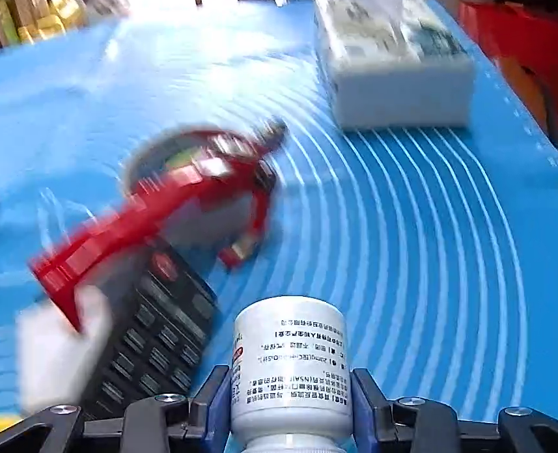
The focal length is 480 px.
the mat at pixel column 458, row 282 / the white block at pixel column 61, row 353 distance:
0.183 metres
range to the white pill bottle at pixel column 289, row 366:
0.115 metres
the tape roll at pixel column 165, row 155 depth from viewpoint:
0.301 metres
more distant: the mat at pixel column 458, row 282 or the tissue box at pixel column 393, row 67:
The tissue box
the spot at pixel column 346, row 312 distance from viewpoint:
0.218 metres
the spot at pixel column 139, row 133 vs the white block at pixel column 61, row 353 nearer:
The white block at pixel column 61, row 353
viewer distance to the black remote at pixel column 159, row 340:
0.183 metres
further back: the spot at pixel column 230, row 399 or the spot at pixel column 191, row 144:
The spot at pixel column 191, row 144
